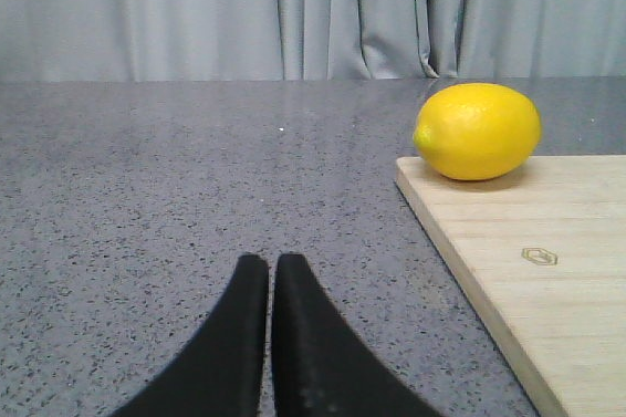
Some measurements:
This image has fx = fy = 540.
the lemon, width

about 7.9 cm

